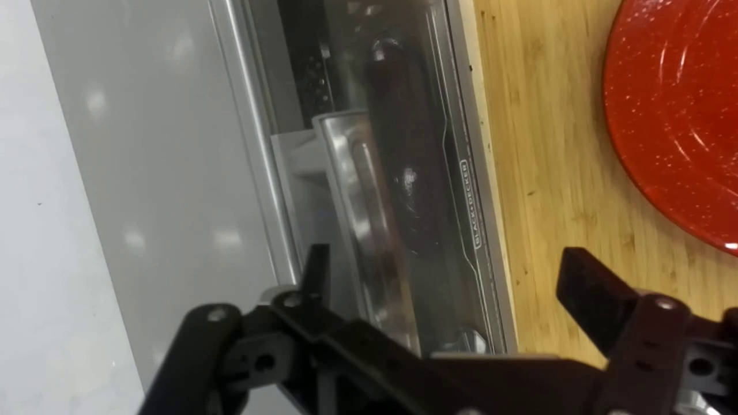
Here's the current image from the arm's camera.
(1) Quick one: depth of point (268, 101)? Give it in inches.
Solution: 7.6 in, roughly.
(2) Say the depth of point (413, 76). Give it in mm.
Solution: It's roughly 324 mm from the lens.
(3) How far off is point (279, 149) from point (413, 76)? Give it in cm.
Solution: Just about 16.6 cm.
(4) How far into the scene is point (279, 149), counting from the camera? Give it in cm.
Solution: It's about 19.6 cm away.
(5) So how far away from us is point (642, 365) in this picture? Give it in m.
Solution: Point (642, 365) sits about 0.086 m away.
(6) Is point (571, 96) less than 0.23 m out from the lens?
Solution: No.
